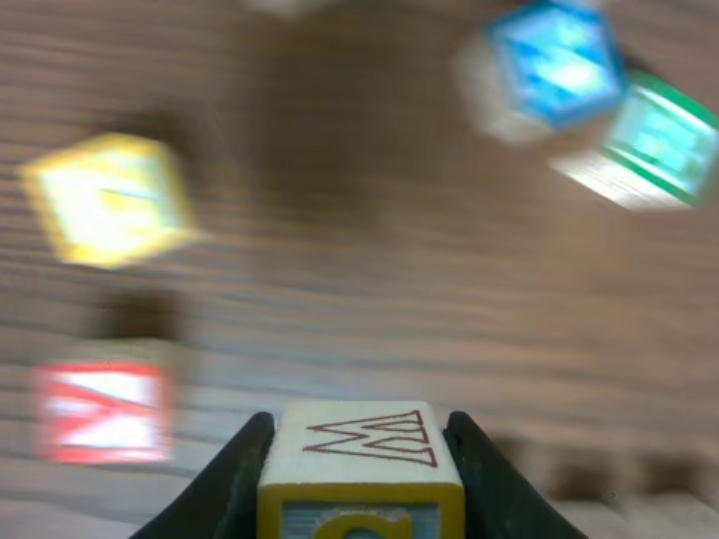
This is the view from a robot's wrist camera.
Give me the depth of point [715, 44]. Give it in meters. Format: JSON -> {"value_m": 0.191}
For this image, determine the depth of point [253, 90]. Give it in meters. Format: JSON -> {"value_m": 0.168}
How far from the camera would you say point [89, 142] is? Give it in meters. Format: JSON -> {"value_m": 0.162}
